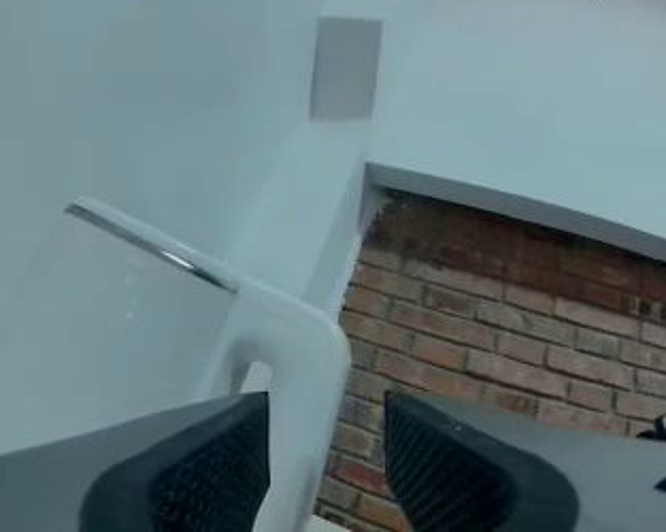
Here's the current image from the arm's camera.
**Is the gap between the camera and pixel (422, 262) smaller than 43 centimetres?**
No.

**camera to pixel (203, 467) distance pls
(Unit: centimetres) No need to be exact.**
7 centimetres.

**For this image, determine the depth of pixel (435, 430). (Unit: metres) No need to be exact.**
0.07 metres.

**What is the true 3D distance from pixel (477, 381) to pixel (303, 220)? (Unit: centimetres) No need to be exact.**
48 centimetres.

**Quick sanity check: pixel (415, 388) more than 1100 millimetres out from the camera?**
No.

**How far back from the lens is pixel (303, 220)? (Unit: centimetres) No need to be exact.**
59 centimetres.

